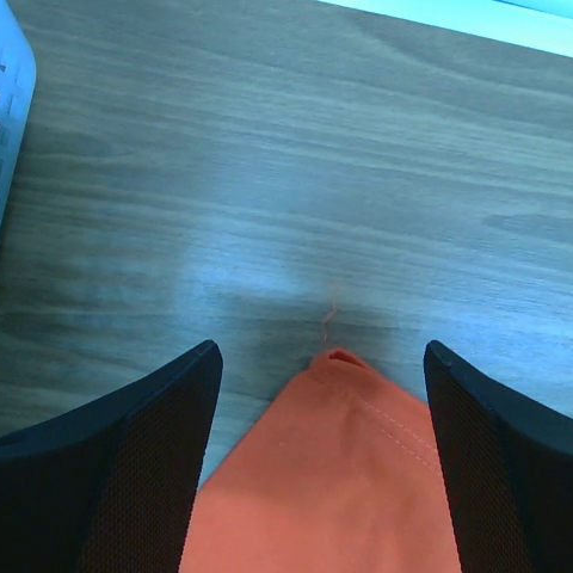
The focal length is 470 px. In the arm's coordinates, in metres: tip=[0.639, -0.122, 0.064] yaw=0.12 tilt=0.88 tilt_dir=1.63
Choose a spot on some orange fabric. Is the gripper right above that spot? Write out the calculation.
Orange fabric: at (330, 488)
Going straight down, the gripper lands at: (317, 340)
Offset right in the picture ≈ 0.004 m
Offset up in the picture ≈ -0.059 m
Picture right, in the arm's axes = (cos(yaw), sin(yaw)) = (cos(0.12), sin(0.12)) = (0.993, 0.120)
Picture up, in the arm's axes = (-sin(yaw), cos(yaw)) = (-0.120, 0.993)
Move = offset right · picture right + offset up · picture up = 0.004 · (0.993, 0.120) + (-0.059) · (-0.120, 0.993) = (0.011, -0.058) m
Goal = tip + move = (0.639, -0.122) + (0.011, -0.058) = (0.650, -0.180) m
Length of the move = √(0.011² + (-0.058)²) = 0.059 m
Lined up (within 0.02 m)? 0.059 ≥ 0.02, so no
